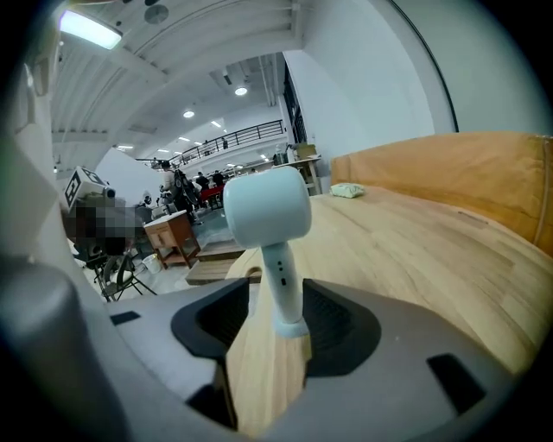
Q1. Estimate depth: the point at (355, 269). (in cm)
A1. That's 19.3 centimetres.

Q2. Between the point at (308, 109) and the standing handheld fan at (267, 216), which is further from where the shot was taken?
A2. The point at (308, 109) is deeper.

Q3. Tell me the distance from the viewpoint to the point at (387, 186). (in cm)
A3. I'd estimate 63.2 centimetres.

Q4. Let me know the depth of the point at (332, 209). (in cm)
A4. Approximately 52.1 centimetres.

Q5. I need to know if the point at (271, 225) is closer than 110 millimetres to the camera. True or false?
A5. True

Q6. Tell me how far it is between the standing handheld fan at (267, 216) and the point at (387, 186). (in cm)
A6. They're about 89.6 centimetres apart.

